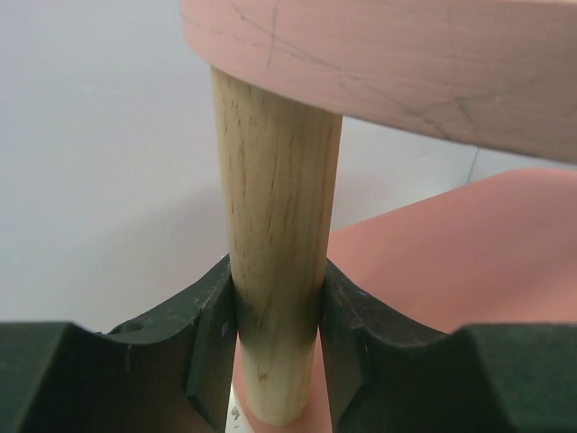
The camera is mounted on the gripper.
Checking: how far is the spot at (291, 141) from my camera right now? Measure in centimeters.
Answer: I'd estimate 7.6 centimeters.
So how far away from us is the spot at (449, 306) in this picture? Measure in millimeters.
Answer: Roughly 207 millimeters from the viewpoint.
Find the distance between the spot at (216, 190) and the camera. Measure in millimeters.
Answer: It's roughly 298 millimeters from the lens.
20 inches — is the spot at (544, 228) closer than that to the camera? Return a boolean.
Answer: True
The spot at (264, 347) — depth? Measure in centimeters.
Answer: The spot at (264, 347) sits about 12.1 centimeters away.
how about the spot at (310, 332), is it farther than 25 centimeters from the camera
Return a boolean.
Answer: False
